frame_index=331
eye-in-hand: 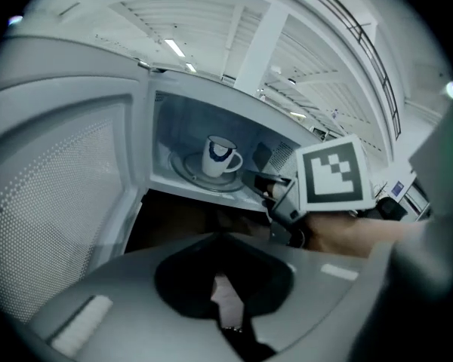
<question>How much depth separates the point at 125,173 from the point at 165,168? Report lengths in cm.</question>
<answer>approximately 11.8 cm</answer>
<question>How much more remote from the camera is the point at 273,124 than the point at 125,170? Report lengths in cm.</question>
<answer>approximately 3.4 cm</answer>
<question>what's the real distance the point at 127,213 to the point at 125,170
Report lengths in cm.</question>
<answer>approximately 6.9 cm</answer>
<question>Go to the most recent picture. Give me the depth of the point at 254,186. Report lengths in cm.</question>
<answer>approximately 19.7 cm</answer>
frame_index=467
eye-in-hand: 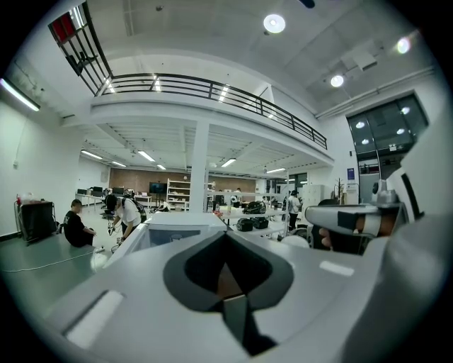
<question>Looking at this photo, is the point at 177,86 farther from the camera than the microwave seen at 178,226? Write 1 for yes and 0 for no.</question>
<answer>1</answer>
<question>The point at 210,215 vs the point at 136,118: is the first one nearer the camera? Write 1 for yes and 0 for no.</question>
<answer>1</answer>
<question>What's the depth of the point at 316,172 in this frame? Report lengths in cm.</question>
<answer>approximately 415.2 cm</answer>
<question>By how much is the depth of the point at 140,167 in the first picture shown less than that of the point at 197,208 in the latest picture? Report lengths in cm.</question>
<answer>135.7 cm</answer>
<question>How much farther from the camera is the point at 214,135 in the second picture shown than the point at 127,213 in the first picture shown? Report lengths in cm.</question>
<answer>239.0 cm</answer>
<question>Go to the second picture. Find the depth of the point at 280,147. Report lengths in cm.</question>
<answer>approximately 239.2 cm</answer>
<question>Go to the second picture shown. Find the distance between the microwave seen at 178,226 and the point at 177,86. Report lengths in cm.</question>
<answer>approximately 266.3 cm</answer>
